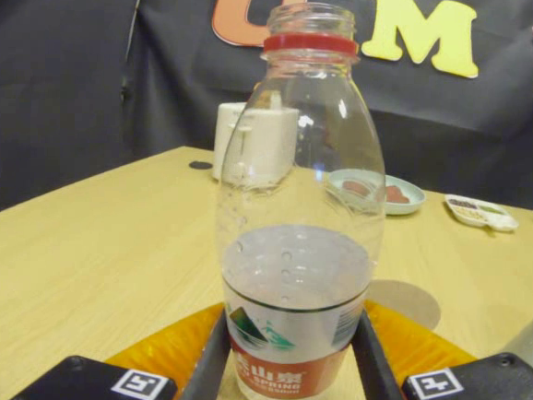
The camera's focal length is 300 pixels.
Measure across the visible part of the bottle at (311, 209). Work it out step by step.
Real span ≈ 5.7 cm
Opposite edges: (217, 197), (384, 219)
Span in the image = √((384 − 217)² + (219 − 197)²) = 168 px
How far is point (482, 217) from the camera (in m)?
0.481
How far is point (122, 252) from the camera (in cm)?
29.0
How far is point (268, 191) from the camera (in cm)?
9.0
